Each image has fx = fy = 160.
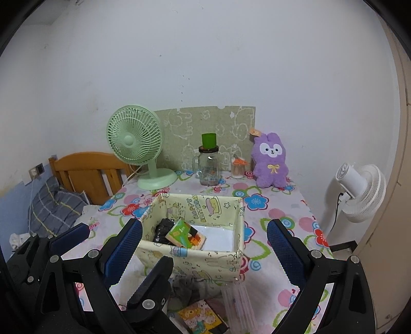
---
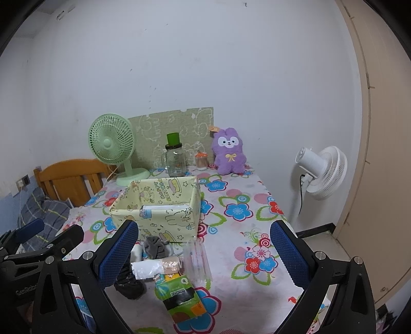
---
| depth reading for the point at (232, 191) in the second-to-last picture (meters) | 0.541 |
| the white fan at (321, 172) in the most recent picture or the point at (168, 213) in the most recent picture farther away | white fan at (321, 172) in the most recent picture |
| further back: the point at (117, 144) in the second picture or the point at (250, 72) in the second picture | point at (250, 72) in the second picture |
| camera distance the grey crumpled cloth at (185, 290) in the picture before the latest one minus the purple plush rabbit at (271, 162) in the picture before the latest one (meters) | -0.336 |
